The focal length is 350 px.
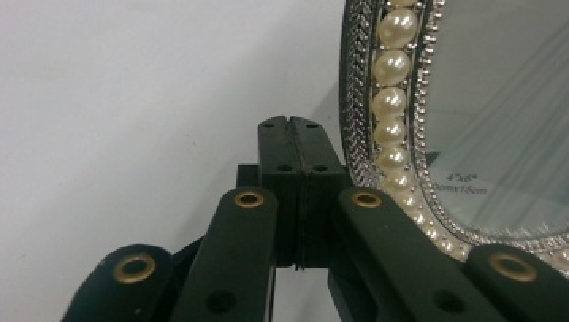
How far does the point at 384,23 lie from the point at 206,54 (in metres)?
0.115

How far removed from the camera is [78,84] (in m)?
0.151

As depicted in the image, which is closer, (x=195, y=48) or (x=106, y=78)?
(x=106, y=78)

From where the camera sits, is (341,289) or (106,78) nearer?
(341,289)

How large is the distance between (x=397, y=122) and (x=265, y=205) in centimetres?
3.9

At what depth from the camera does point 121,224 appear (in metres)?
0.117

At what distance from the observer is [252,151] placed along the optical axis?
143 mm

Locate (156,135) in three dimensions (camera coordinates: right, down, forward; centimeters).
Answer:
(-5.4, -1.1, 14.1)

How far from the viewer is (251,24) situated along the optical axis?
19.5 cm

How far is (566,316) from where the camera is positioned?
5.0 cm

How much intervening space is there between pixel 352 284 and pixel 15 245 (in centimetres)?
10.9

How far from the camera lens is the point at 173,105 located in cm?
15.1

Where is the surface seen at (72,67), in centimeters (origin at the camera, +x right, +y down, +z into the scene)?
(-10.0, -4.4, 15.7)

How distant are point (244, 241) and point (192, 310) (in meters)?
0.018

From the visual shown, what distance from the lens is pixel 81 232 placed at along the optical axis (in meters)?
0.113

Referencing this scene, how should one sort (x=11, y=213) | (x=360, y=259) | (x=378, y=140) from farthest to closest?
(x=11, y=213), (x=378, y=140), (x=360, y=259)

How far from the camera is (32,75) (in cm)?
15.0

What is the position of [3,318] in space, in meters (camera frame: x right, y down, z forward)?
(-0.082, 0.046, 0.096)

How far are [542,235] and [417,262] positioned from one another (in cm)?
8.7

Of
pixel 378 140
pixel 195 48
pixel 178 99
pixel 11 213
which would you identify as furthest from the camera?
pixel 195 48

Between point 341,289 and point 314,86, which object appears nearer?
point 341,289

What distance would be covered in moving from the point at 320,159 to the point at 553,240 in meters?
0.088

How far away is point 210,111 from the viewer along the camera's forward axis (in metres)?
0.152
